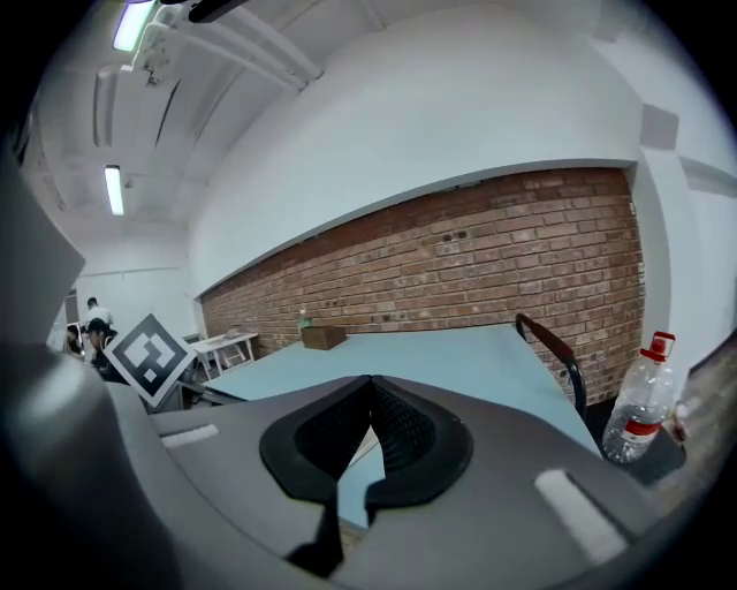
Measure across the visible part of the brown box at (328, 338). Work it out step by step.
Actual size ≈ 23.4 cm
Edges: (302, 338), (346, 338)
Apparent size = 346 - 302 = 44 px
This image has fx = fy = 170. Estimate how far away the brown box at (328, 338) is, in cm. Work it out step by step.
Distance from the camera = focal length × actual size / apparent size = 170 × 23.4 / 44 = 90.4 cm
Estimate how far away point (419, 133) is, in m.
0.607
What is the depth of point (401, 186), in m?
0.684
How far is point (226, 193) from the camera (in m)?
1.454
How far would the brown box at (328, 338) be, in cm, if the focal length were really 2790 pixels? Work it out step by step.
Distance from the camera = focal length × actual size / apparent size = 2790 × 23.4 / 44 = 1483.8 cm
